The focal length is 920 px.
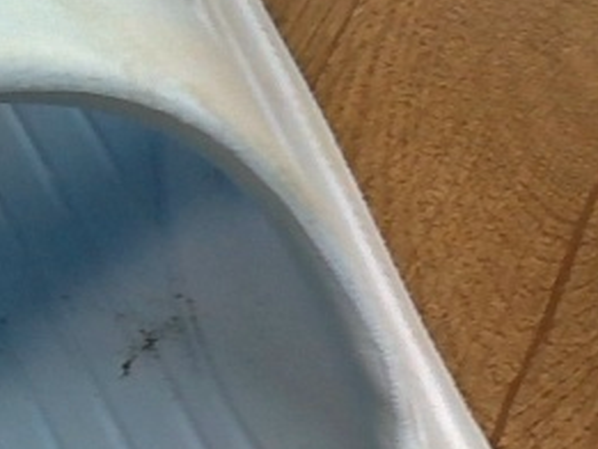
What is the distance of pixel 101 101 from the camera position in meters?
0.076

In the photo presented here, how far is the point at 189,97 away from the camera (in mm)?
78

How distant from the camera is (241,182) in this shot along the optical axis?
0.082 meters

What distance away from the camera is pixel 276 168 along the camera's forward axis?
3.20 inches

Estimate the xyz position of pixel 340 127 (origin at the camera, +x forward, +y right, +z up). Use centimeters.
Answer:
(13.4, 0.6, 1.4)

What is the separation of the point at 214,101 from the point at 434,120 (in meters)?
0.056

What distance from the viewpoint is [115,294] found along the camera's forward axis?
12.3cm

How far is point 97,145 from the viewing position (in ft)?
0.431

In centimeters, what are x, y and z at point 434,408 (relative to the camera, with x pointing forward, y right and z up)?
(9.3, 1.4, -1.9)

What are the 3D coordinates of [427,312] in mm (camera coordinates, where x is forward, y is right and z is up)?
(121, 17, -12)

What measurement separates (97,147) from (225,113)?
0.182ft

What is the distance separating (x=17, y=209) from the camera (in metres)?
0.133

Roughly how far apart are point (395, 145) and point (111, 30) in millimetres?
58

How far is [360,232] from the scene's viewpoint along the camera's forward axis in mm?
119

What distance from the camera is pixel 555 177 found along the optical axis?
122 millimetres

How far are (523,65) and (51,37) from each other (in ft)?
0.239

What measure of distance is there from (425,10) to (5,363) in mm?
76
